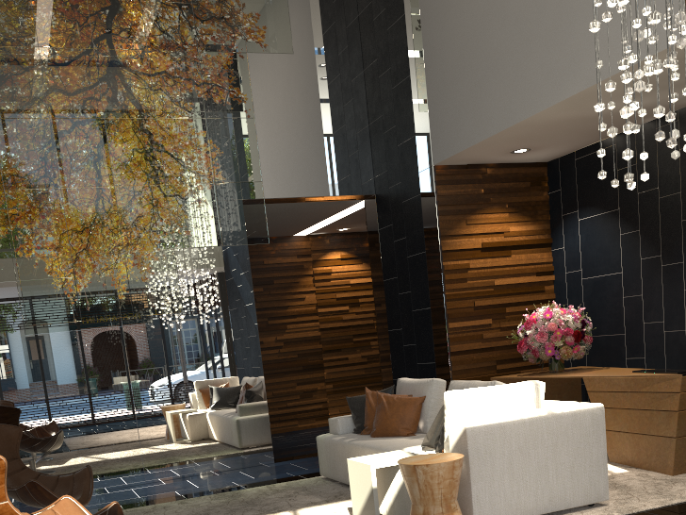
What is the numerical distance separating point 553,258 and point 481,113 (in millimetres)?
1951

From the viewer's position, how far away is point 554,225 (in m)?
8.64

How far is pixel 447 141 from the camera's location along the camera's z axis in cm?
802

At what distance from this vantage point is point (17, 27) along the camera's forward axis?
7481mm

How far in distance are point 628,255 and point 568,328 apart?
0.88m

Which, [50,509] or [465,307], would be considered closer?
[50,509]

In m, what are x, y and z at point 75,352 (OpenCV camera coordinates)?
(-2.65, 0.92, 8.12)

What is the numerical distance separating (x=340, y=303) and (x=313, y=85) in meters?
3.82

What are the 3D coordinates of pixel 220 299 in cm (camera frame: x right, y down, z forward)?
(-129, 44, 872)

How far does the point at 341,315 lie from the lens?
1235 cm

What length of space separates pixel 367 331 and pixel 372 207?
325 cm

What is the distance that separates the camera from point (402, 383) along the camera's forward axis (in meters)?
7.07

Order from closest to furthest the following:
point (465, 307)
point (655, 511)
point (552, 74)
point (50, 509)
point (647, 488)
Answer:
point (50, 509) < point (655, 511) < point (647, 488) < point (552, 74) < point (465, 307)

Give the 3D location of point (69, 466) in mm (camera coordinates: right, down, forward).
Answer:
(-2748, 2035, 7918)

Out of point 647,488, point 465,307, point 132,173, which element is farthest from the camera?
point 465,307

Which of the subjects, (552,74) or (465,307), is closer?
(552,74)

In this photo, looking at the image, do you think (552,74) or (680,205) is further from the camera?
(680,205)

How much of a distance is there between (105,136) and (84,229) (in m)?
0.83

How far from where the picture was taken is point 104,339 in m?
8.23

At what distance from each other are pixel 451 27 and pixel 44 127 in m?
3.62

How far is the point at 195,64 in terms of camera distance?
8006 millimetres

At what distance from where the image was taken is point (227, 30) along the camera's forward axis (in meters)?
8.16

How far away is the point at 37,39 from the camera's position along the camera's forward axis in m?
7.53
